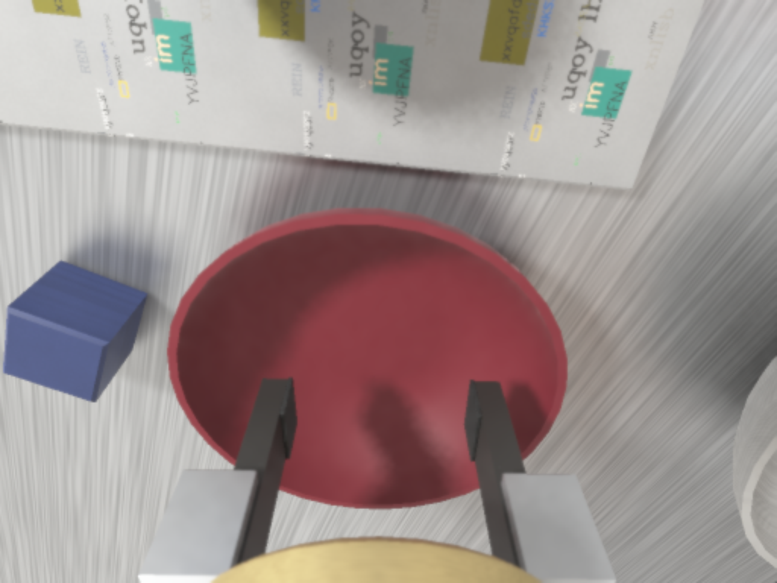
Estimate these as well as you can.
| TCP line-up move for the cube (m) | left 0.10, then up 0.02 |
| TCP line-up move for the surface at 144,523 (m) | left 0.13, then down 0.14 |
| TCP line-up move for the surface at 723,421 (m) | right 0.15, then down 0.05 |
| TCP line-up move for the surface at 486,239 (m) | right 0.04, then up 0.04 |
| TCP to the bowl at 366,351 along tool axis (m) | 0.04 |
